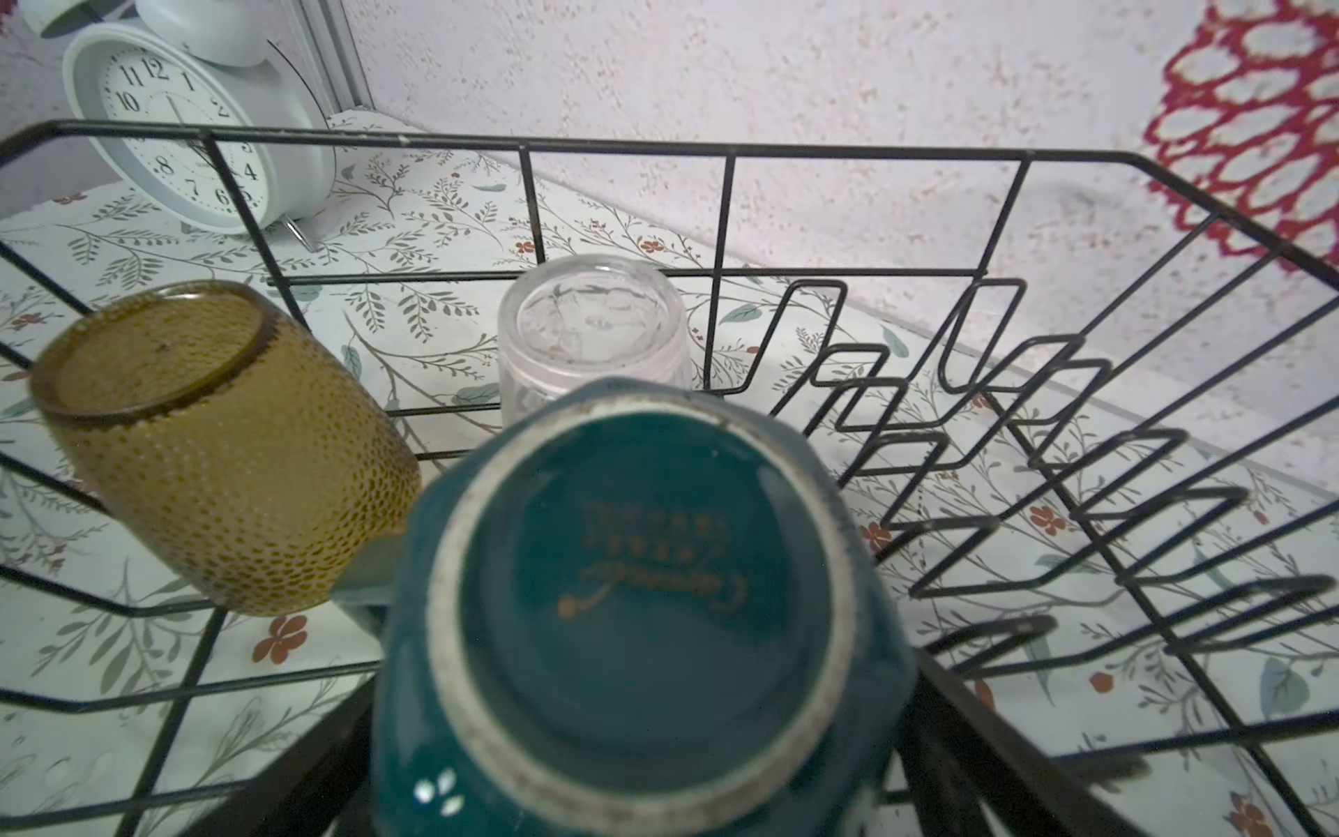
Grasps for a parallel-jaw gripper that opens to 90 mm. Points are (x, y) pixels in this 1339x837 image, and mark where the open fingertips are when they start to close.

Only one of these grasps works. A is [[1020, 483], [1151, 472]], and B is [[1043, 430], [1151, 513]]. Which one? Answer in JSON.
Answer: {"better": "A", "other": "blocked"}

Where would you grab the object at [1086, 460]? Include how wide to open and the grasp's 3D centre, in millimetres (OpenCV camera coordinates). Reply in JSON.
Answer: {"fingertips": [[1047, 446], [1094, 498]], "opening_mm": 30, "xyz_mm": [205, 29, 236]}

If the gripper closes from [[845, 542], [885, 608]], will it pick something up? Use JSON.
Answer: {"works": false, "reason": "misses"}

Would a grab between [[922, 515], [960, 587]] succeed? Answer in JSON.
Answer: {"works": true}

